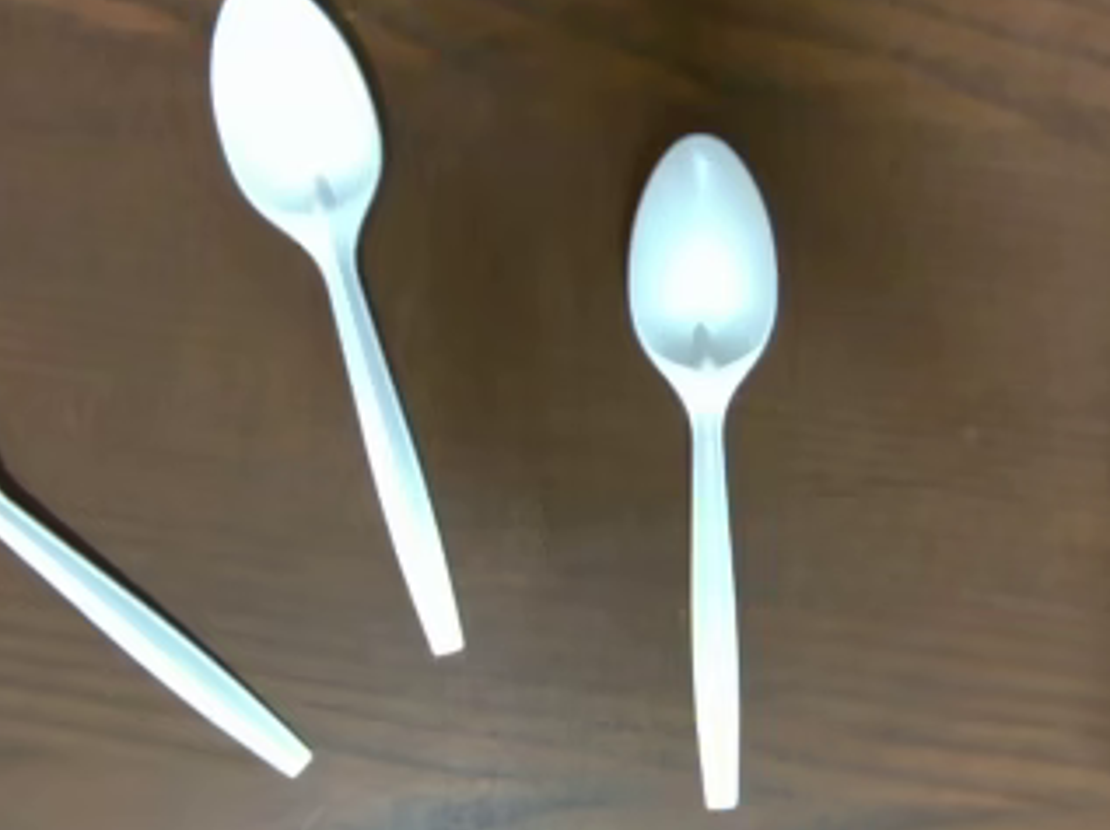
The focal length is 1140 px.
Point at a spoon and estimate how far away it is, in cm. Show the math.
Location: (702, 257)
Edge pixels: (702, 134), (702, 775)
Size in the image = 775 − 134 = 641 px
True size ≈ 16.3 cm
Distance from the camera = focal length × true size ÷ size in the image = 1140 × 16.3 ÷ 641 = 29.0 cm
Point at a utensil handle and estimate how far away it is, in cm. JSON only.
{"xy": [141, 632], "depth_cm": 28.0}
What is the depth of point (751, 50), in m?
0.299
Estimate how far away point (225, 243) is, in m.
0.285
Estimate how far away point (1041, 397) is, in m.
0.307
